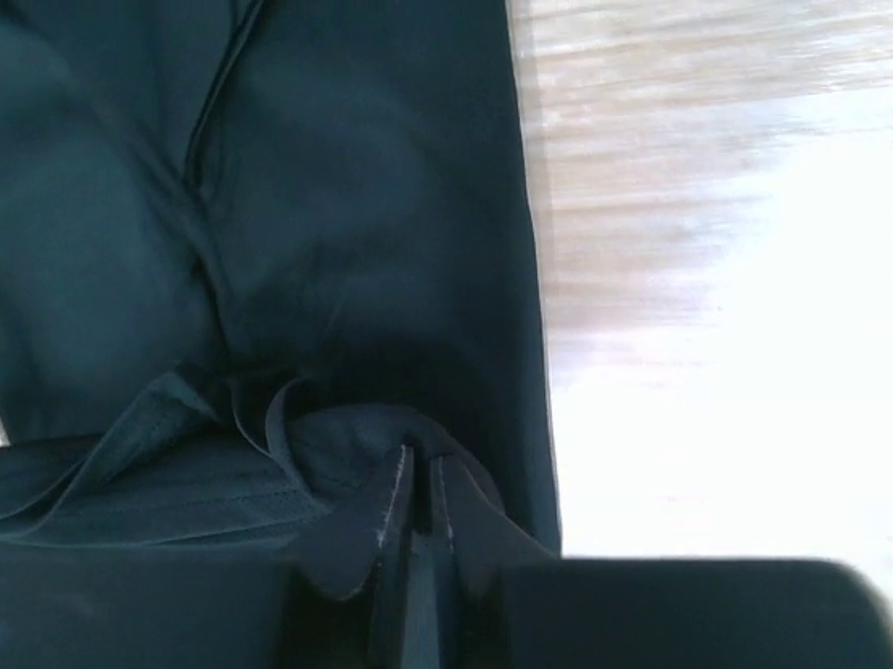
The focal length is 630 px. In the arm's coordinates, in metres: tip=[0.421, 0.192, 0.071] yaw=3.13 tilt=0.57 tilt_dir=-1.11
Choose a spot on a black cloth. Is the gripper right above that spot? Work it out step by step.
Black cloth: at (226, 185)
Spot straight below the gripper: (446, 418)
Offset right in the image ≈ -0.074 m
Offset up in the image ≈ 0.058 m
Image right, in the arm's axes = (cos(yaw), sin(yaw)) = (cos(3.13), sin(3.13)) = (-1.000, 0.012)
Image up, in the arm's axes = (-sin(yaw), cos(yaw)) = (-0.012, -1.000)
Move = offset right × image right + offset up × image up = -0.074 × (-1.000, 0.012) + 0.058 × (-0.012, -1.000) = (0.073, -0.059) m
New position = tip + move = (0.421, 0.192) + (0.073, -0.059) = (0.494, 0.133) m
Distance to move = √(0.073² + (-0.059)²) = 0.094 m
Lined up (within 0.02 m)? 0.094 ≥ 0.02, so no
